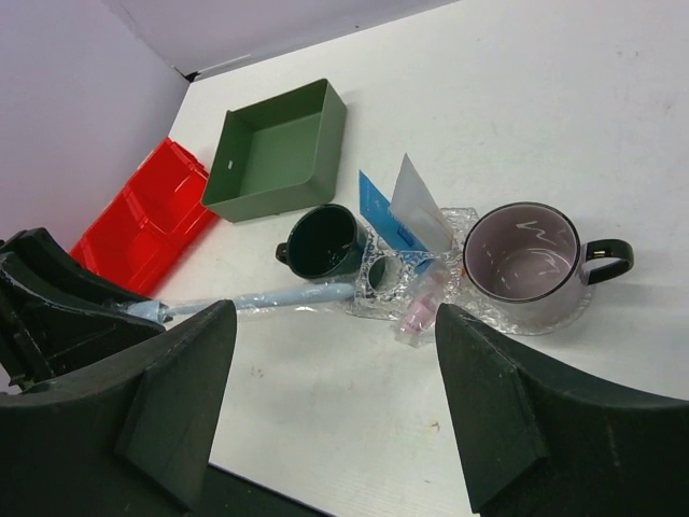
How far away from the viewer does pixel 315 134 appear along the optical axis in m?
0.664

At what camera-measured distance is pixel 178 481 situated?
9.7 centimetres

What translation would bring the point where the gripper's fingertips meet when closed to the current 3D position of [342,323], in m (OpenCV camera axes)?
(0.004, 0.060, 0.351)

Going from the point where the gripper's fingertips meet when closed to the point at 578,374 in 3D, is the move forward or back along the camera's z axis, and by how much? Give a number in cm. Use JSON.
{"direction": "back", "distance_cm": 6.5}

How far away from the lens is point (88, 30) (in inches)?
32.58

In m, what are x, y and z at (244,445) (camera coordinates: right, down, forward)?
(-0.116, 0.225, 0.503)

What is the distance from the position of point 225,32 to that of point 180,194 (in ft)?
1.160

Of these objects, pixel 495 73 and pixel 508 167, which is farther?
pixel 495 73

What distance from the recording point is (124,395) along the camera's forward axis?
0.239 ft

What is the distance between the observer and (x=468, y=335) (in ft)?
0.363

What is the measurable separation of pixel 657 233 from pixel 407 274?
0.223m

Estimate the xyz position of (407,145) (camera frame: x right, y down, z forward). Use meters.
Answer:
(0.086, -0.146, 0.559)

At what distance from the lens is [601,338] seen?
0.361 meters

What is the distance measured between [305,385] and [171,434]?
41.5cm

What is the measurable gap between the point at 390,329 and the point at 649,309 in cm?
23.8

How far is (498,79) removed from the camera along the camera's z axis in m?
0.527

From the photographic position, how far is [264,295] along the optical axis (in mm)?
341

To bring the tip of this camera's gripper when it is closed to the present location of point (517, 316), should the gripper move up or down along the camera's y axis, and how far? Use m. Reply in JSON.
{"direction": "down", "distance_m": 0.031}

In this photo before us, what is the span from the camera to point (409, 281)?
382mm

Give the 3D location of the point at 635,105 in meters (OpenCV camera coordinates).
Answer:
(0.299, -0.155, 0.426)

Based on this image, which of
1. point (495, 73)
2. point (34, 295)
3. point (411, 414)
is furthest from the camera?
point (495, 73)

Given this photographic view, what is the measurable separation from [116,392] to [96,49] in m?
0.999

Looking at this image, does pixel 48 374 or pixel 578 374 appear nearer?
pixel 578 374

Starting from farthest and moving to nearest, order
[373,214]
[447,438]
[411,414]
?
1. [411,414]
2. [447,438]
3. [373,214]

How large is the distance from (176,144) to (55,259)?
467 millimetres

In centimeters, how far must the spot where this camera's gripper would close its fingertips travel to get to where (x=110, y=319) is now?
23.2

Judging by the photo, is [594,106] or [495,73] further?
[495,73]
